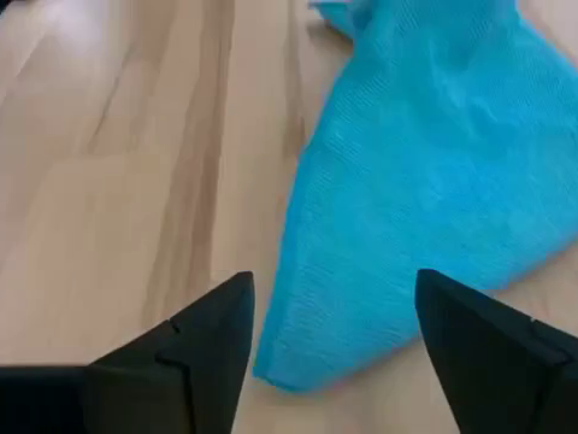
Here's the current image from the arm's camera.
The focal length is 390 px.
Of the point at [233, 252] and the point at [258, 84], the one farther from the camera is the point at [258, 84].
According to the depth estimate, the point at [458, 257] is 16 centimeters from the camera.
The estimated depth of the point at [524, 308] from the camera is 16 centimeters.
